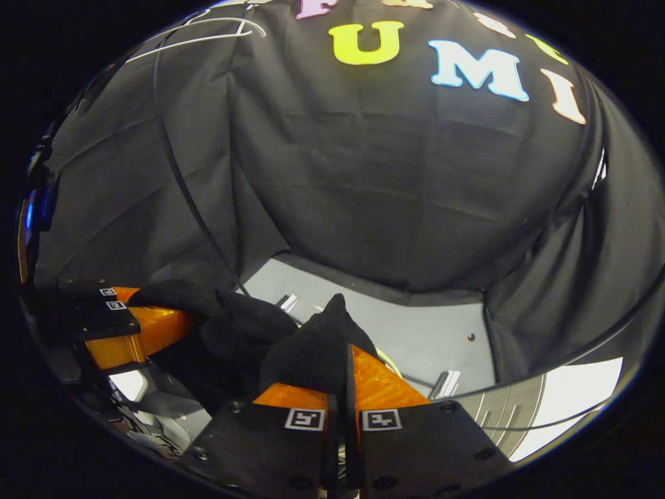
farthest of the spot at column 486, row 317 and the spot at column 271, row 98 ... the spot at column 486, row 317
3D dist the spot at column 332, row 169 to the spot at column 274, row 256 ... 612 mm
the spot at column 306, row 152 depth from viewpoint ... 785 mm
the spot at column 332, row 169 depth value ... 791 mm
the spot at column 449, row 146 camera depth ... 582 mm
